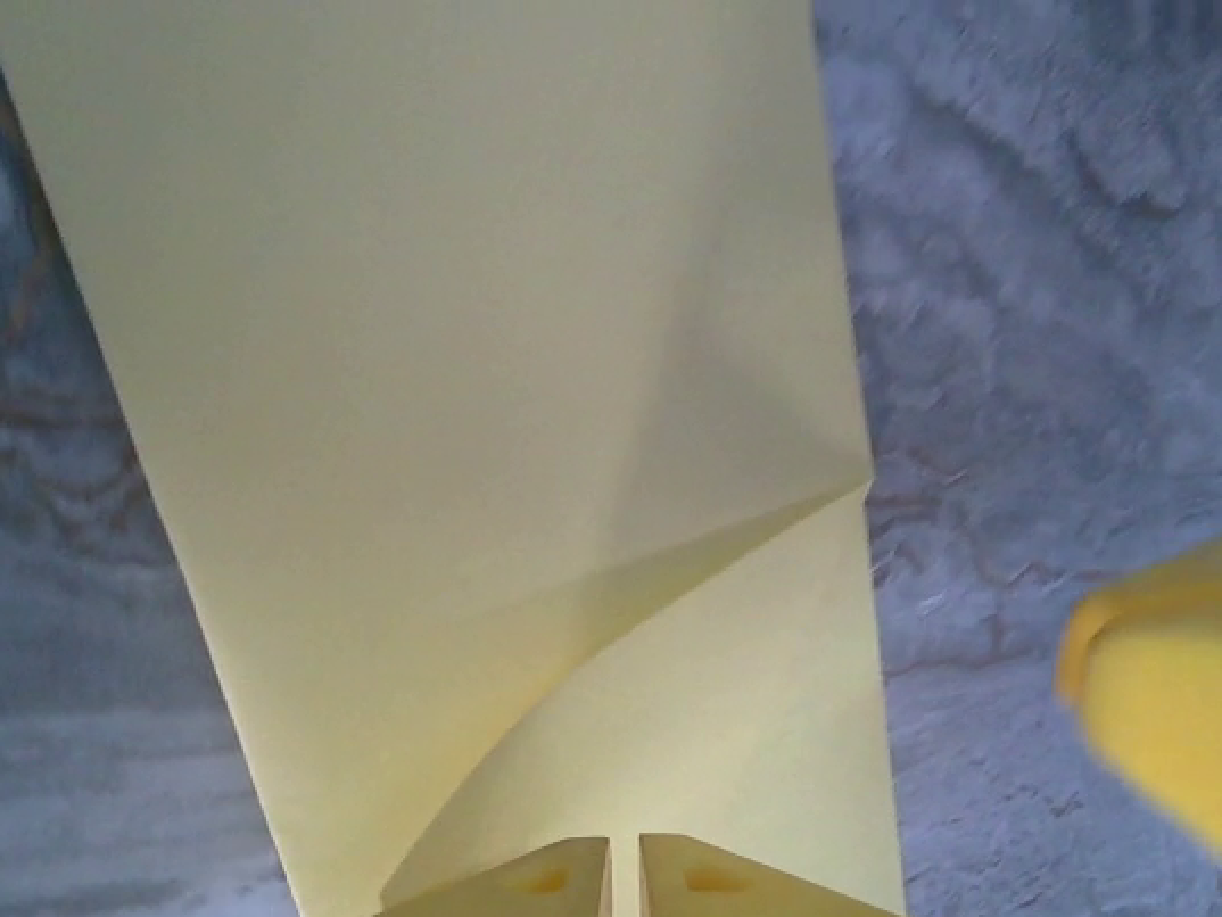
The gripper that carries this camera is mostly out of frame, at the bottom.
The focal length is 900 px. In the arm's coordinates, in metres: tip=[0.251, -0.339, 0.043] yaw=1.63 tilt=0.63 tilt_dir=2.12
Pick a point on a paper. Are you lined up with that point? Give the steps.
Paper: at (463, 285)
Spot straight below the gripper: (500, 784)
Error right in the picture ≈ -0.004 m
Error up in the picture ≈ 0.063 m
Picture right, in the arm's axes = (cos(yaw), sin(yaw)) = (cos(1.63), sin(1.63)) = (-0.059, 0.998)
Picture up, in the arm's axes = (-sin(yaw), cos(yaw)) = (-0.998, -0.059)
Move = error right × picture right + error up × picture up = -0.004 × (-0.059, 0.998) + 0.063 × (-0.998, -0.059) = (-0.063, -0.008) m
New position = tip + move = (0.251, -0.339) + (-0.063, -0.008) = (0.188, -0.347) m
Length of the move = √((-0.063)² + (-0.008)²) = 0.064 m
Lined up (within 0.02 m)? 0.064 ≥ 0.02, so no
